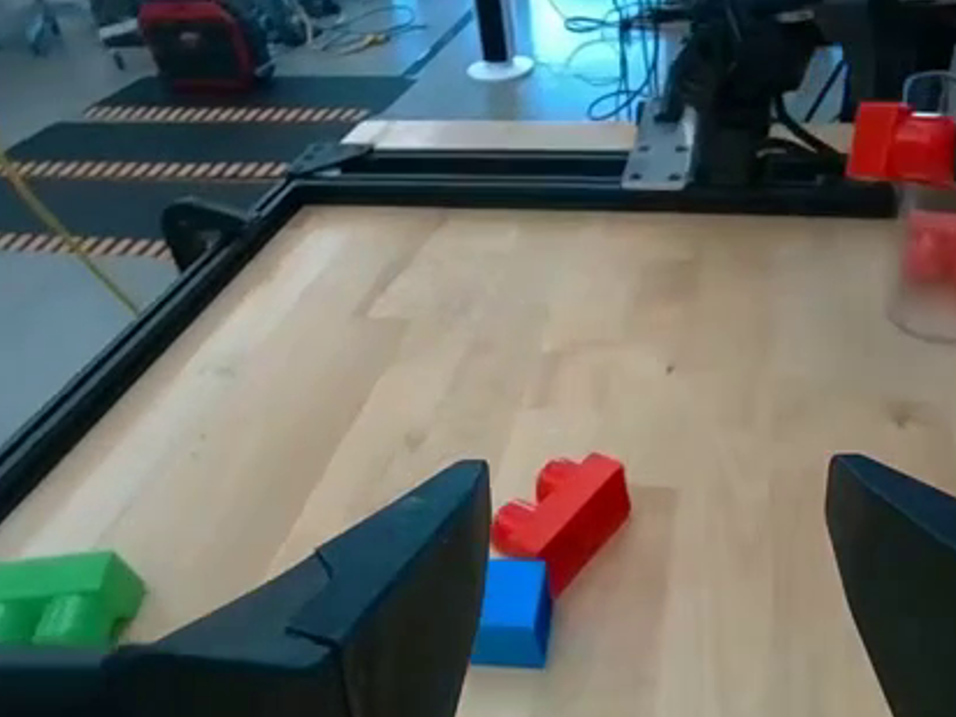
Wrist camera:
Question: Suppose the green block at pixel [59, 599] is dragged straight away from the small blue single-stud block at pixel [513, 634]. Which way does it move in the camera's view, left or right?
A) left B) right
Answer: A)

Question: If the photo were rotated 90 degrees counterclockwise, would the green block at pixel [59, 599] appear below or above the small blue single-stud block at pixel [513, 634]?
A) below B) above
Answer: A)

